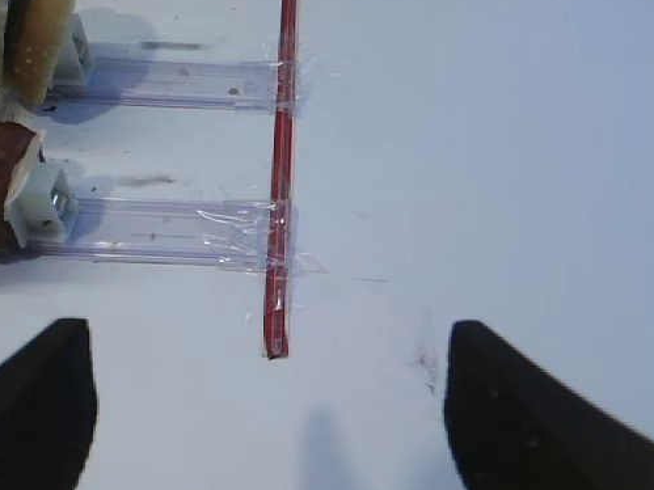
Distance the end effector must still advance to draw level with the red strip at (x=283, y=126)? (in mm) 270
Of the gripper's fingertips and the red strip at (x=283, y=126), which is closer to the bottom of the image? The gripper's fingertips
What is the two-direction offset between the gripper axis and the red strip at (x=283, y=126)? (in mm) right: 10 and down: 30
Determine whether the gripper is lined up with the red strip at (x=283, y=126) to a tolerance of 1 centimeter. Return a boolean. False
